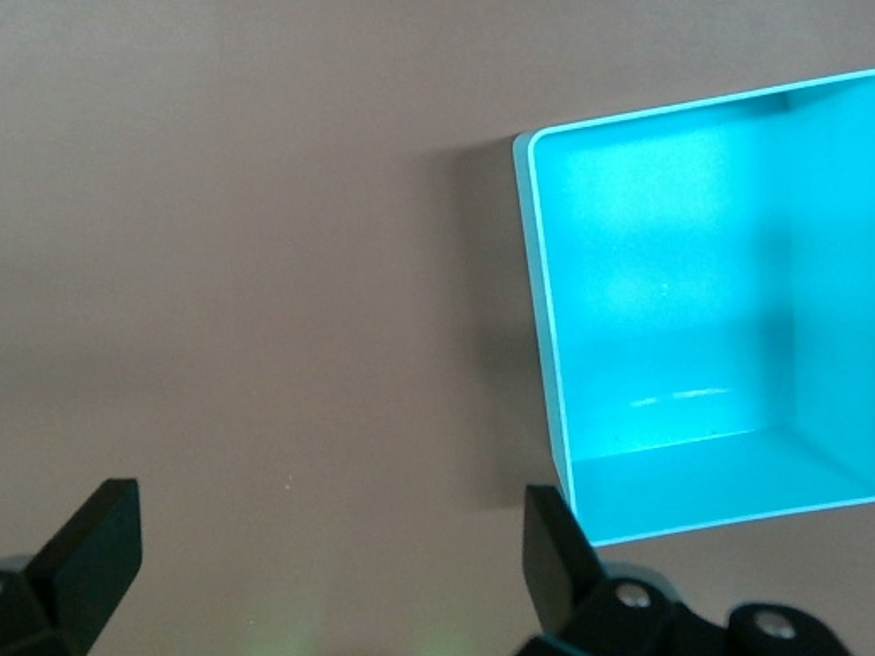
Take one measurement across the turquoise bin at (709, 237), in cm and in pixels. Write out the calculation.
Physical size ≈ 32.7 cm
Edges: (702, 101), (758, 518)
Size in the image = √((758 − 702)² + (518 − 101)²) = 421 px
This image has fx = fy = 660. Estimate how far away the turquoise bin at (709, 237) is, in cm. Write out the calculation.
Depth = focal length × physical size / size in the image = 660 × 32.7 / 421 = 51.3 cm
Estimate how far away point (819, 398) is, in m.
0.551
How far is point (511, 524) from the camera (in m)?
0.611
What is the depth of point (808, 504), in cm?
49.4
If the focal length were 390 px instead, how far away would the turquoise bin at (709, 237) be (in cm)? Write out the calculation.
Depth = focal length × physical size / size in the image = 390 × 32.7 / 421 = 30.3 cm
